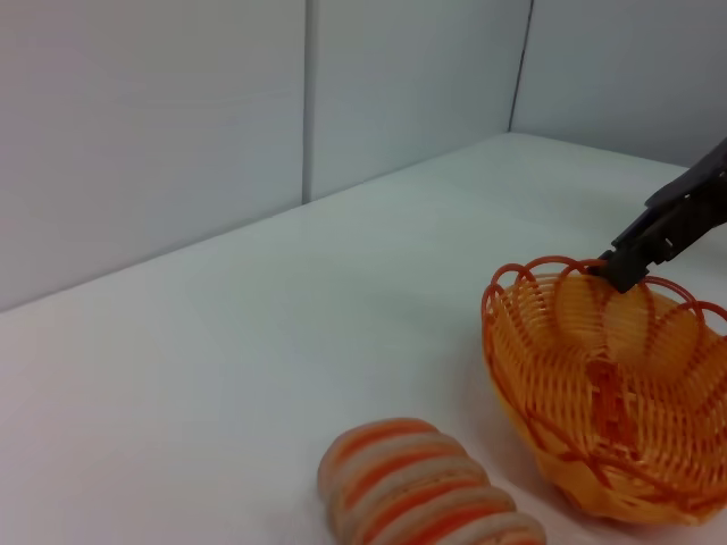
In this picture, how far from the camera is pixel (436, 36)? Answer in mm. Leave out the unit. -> 668
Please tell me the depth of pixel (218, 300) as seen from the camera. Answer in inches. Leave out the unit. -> 16.6
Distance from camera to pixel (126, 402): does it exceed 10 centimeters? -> Yes.
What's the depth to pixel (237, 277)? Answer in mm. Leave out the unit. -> 450
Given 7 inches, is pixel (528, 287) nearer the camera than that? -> No.
